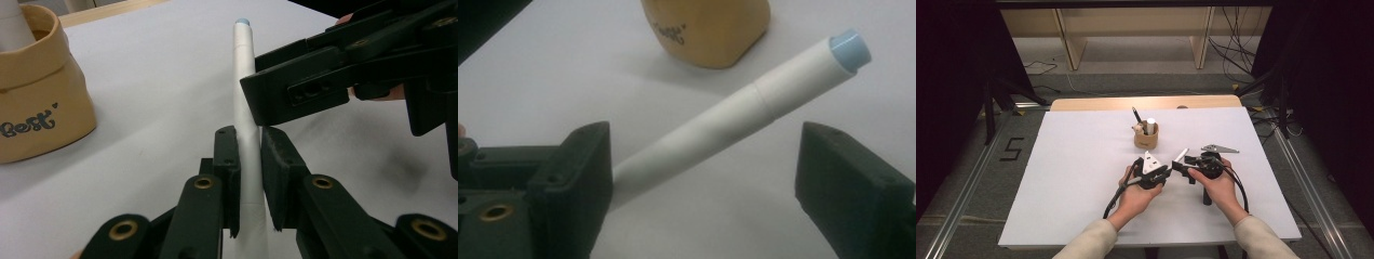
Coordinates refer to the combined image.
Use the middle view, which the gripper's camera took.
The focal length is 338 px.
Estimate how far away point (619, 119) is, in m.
0.239
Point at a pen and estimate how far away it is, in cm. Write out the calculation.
Pixel: (735, 126)
Opposite edges: (724, 100), (745, 137)
Apparent size = √((745 − 724)² + (137 − 100)²) = 43 px
Actual size ≈ 1.2 cm
Depth = focal length × actual size ÷ apparent size = 338 × 1.2 ÷ 43 = 9.4 cm
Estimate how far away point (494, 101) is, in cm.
34.4
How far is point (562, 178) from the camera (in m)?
0.068
